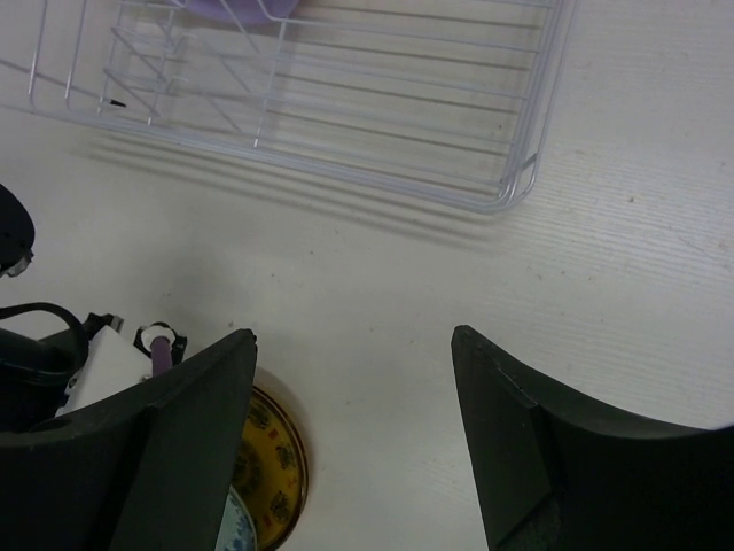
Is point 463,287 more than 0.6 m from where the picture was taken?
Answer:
No
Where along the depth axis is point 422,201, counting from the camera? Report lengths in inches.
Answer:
Roughly 13.4 in
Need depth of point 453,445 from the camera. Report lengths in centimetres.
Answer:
Roughly 33.7 cm
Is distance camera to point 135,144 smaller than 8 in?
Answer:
No
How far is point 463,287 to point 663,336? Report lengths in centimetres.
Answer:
Roughly 13.3 cm
